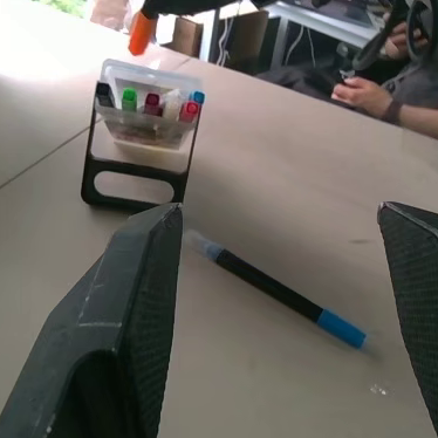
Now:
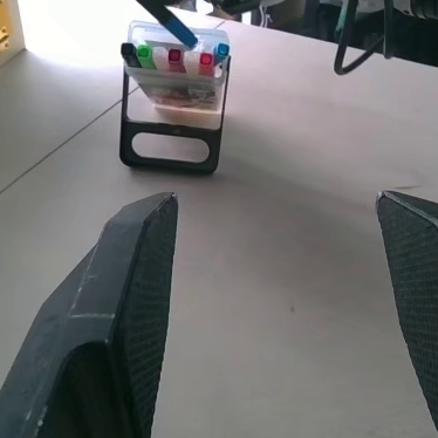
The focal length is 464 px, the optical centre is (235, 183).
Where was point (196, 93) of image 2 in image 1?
[162, 134]
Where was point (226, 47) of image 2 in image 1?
[201, 95]
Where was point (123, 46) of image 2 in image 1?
[98, 85]
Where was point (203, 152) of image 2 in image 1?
[167, 195]
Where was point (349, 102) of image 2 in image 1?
[308, 152]
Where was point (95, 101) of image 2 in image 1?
[56, 130]
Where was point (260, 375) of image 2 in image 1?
[221, 435]
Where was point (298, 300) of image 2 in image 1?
[258, 355]
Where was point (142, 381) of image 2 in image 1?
on the gripper
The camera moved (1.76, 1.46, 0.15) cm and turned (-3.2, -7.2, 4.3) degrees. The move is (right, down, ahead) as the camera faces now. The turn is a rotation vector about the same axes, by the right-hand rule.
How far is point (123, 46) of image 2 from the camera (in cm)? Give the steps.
Match in image 1: (98, 85)
Lens distortion: small
With the camera's turn undone = (98, 85) rotated by (3.2, 7.2, -4.3) degrees = (150, 69)
Shift in x = 150 - 123 = 27 px
Pixels from centre = 150 - 235 = -85 px
Depth = (focal length * move right - pixels from centre * move ahead) / shift = (464 * 1.76 - (-85) * 0.15) / 27 = (816.64 - (-12.75)) / 27 = 829.39 / 27 = 30.7 cm
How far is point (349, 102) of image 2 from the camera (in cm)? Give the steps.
Match in image 1: (308, 152)
Lens distortion: small
With the camera's turn undone = (308, 152) rotated by (3.2, 7.2, -4.3) degrees = (366, 117)
Shift in x = 366 - 349 = 17 px
Pixels from centre = 366 - 235 = 131 px
Depth = (focal length * move right - pixels from centre * move ahead) / shift = (464 * 1.76 - 131 * 0.15) / 17 = (816.64 - 19.65) / 17 = 796.99 / 17 = 46.9 cm
